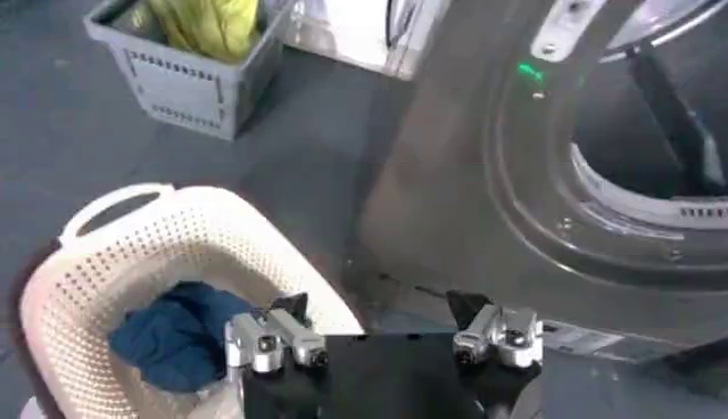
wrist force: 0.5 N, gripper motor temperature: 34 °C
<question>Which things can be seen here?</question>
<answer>A cream basket, dark blue cloth, a grey basket with yellow material, a metallic machine with a round opening, part of a white object at the back, and a gripper.</answer>
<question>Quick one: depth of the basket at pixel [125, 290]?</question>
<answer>about 21.2 inches</answer>
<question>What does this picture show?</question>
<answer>It shows a robot gripper's view of a laundry area, with two baskets holding cloth items and a metallic machine with a round opening.</answer>
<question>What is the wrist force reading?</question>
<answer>The wrist force reading is 0.5 N.</answer>
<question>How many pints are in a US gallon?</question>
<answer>8 pints</answer>
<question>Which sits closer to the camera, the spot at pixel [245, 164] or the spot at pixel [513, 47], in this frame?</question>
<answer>the spot at pixel [513, 47]</answer>
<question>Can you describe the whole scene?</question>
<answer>A cream perforated basket with dark blue cloth inside sits on a grey floor at the lower left, and a grey basket with something yellow in it is farther back. A large metallic machine with a round opening and a small green light fills the right side. The gripper's two jaws are visible at the bottom edge.</answer>
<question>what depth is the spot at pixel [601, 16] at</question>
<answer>about 10.7 inches</answer>
